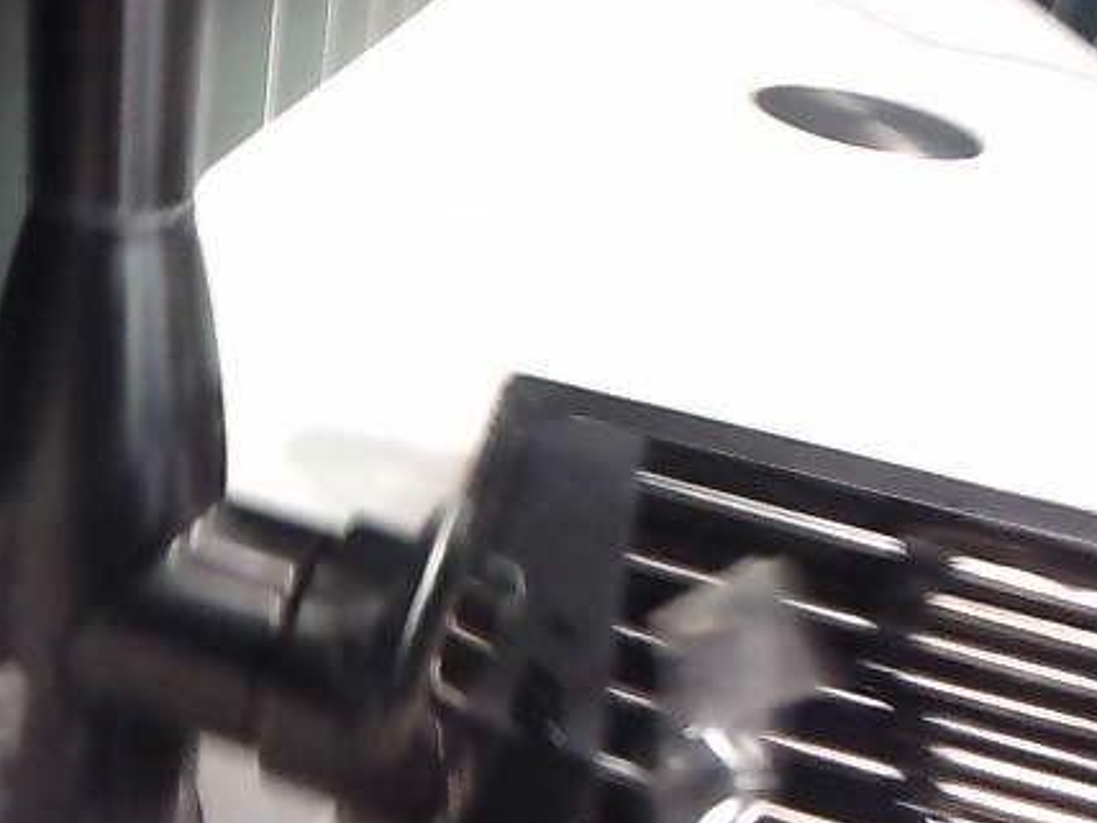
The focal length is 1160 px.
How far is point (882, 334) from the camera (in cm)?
52.0
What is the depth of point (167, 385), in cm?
17.2
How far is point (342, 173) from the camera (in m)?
0.570
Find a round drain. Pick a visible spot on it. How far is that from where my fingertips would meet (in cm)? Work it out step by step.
Where the fingertips would meet: at (313, 746), depth ≈ 9.5 cm
Round drain: at (862, 121), depth ≈ 85.5 cm
Ahead = object depth - fingertip depth = 85.5 - 9.5 = 76.0 cm
Right of the fingertips ≈ 32.8 cm
Down from the fingertips ≈ -15.4 cm
Distance = sqrt(ahead^2 + right^2 + down^2) = sqrt(76.0^2 + 32.8^2 + (-15.4)^2) = 84.2 cm
